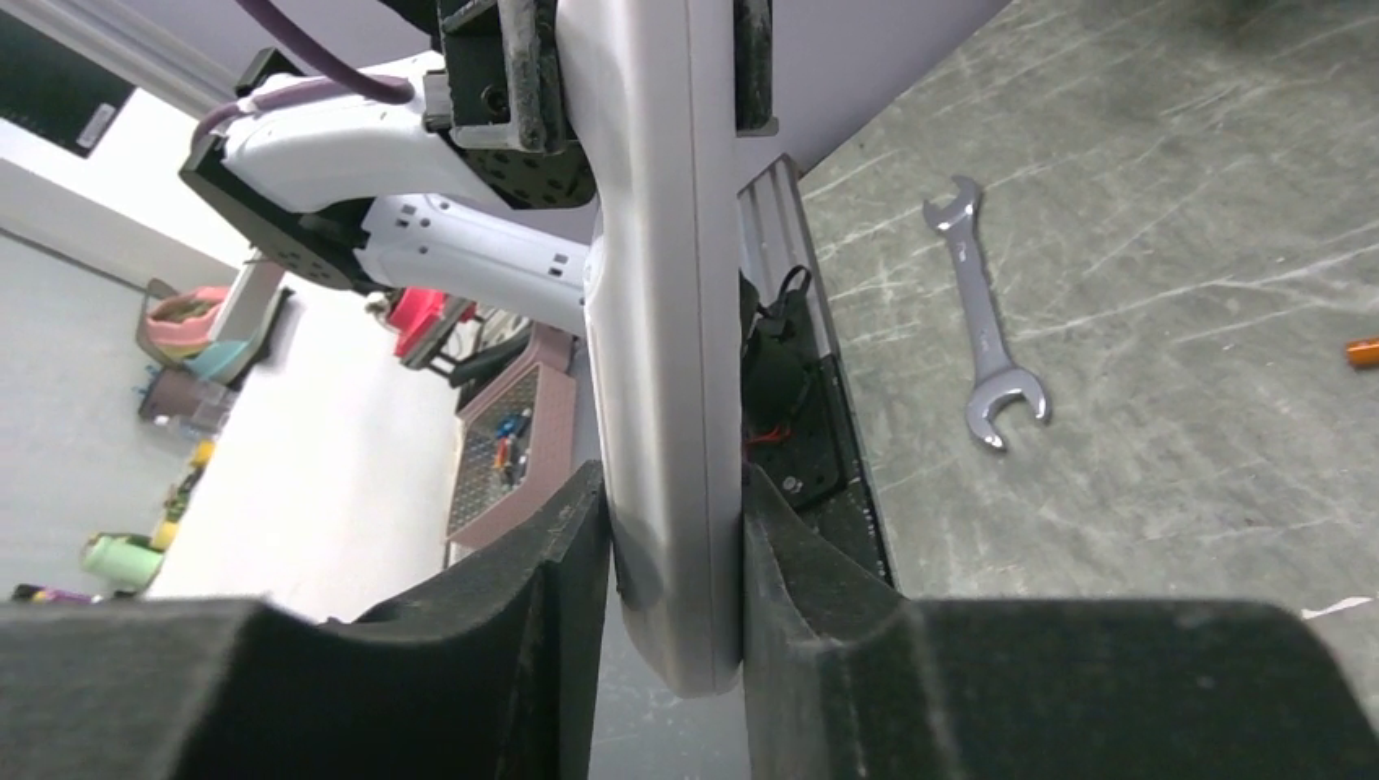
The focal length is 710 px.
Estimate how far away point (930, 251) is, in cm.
52.0
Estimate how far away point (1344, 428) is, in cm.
29.6
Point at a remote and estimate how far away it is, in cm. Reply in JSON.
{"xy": [661, 325], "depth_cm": 9.9}
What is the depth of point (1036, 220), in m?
0.463
